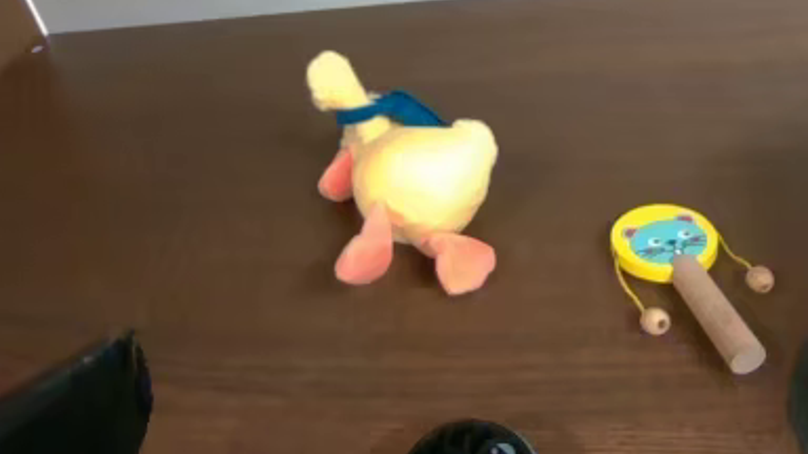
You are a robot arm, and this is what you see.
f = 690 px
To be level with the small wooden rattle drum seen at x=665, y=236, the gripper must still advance 8.0 in.
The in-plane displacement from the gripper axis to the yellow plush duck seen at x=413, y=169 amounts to 1.2 in to the left and 3.6 in down.
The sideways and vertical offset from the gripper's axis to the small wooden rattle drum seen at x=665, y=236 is 3.6 in to the right and 4.7 in down.
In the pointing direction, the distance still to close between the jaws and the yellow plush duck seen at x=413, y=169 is 8.7 in.
